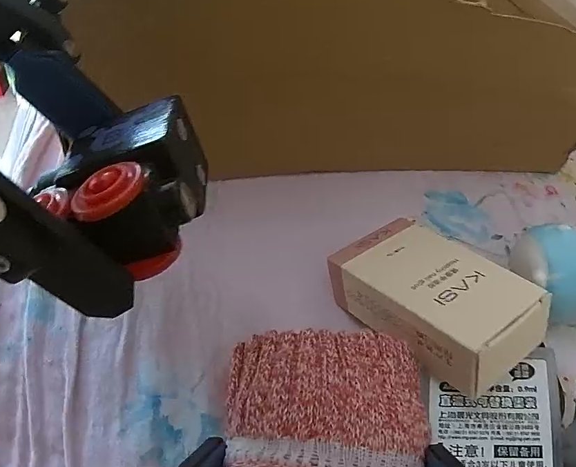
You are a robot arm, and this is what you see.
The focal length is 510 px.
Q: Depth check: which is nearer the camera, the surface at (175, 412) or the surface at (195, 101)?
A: surface at (175, 412)
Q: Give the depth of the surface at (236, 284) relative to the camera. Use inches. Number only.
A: 8.4
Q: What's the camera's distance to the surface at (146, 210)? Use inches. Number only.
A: 4.6
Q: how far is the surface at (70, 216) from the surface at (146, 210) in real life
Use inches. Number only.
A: 0.8
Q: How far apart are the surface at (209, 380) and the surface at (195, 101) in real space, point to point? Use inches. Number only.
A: 4.6
